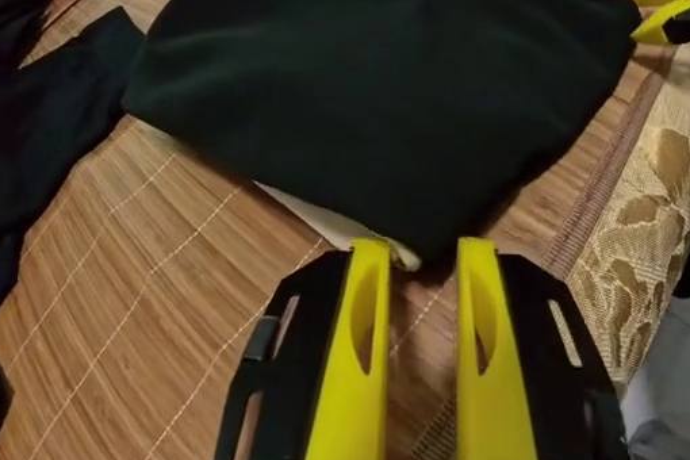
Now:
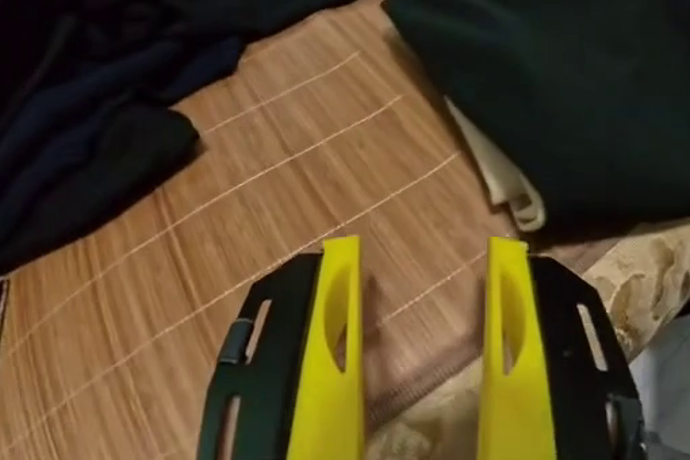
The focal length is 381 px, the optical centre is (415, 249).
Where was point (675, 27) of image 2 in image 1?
[517, 3]
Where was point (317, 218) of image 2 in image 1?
out of view
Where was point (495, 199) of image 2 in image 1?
hidden
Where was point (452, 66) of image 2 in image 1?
moved
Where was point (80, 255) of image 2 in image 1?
out of view
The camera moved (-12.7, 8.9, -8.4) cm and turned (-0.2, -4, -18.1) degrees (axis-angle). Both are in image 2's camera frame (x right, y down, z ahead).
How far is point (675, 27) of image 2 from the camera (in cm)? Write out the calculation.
Match in image 1: (517, 3)
Lens distortion: too large to triangulate
Depth by eye ≈ 27.3 cm
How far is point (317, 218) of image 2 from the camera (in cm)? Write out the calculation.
Match in image 1: out of view, so can't triangulate
Depth by eye ≈ 25.1 cm
